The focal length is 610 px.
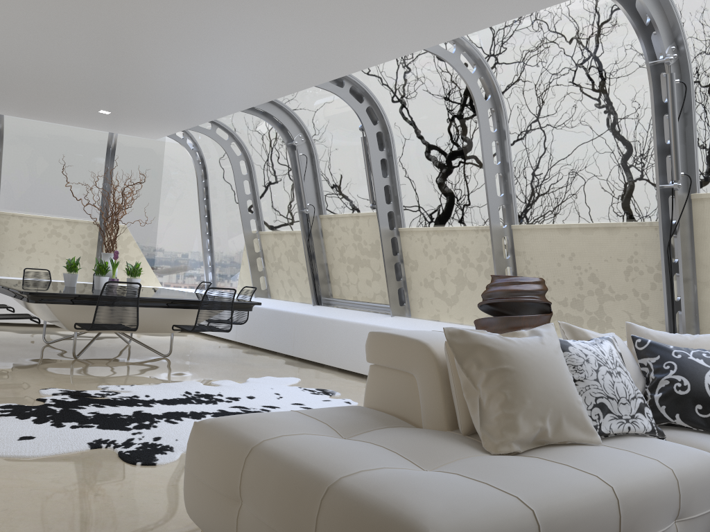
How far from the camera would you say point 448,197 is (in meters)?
6.40

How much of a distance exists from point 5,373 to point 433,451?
4819 millimetres

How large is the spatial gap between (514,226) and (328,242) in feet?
9.65

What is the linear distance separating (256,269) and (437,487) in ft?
25.6

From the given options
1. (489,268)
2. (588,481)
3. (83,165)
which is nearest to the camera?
(588,481)

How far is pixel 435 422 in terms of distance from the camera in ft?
8.88

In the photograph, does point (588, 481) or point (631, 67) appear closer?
point (588, 481)

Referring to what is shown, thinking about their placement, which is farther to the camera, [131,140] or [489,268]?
[131,140]

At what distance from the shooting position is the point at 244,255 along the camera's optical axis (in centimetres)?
987

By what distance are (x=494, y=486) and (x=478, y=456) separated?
1.19 ft

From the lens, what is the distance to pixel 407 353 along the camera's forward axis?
2.87 metres

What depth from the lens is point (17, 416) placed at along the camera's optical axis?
13.4 feet

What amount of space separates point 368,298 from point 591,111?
3.59 metres

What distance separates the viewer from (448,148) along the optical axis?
6253 mm

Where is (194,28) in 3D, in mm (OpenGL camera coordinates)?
(-1215, 1803, -4654)

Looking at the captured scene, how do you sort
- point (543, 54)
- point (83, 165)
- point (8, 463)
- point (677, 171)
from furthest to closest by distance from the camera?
point (83, 165)
point (543, 54)
point (677, 171)
point (8, 463)

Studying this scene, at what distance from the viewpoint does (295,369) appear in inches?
285

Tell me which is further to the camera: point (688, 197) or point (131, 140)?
point (131, 140)

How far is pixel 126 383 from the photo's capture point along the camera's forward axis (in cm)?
557

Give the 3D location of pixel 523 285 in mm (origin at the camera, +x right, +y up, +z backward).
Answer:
(1290, -146, -4699)

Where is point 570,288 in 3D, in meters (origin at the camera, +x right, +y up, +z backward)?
(1.91, -0.20, -5.44)

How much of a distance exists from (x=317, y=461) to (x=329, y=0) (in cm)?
310

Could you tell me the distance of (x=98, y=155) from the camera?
31.9 ft
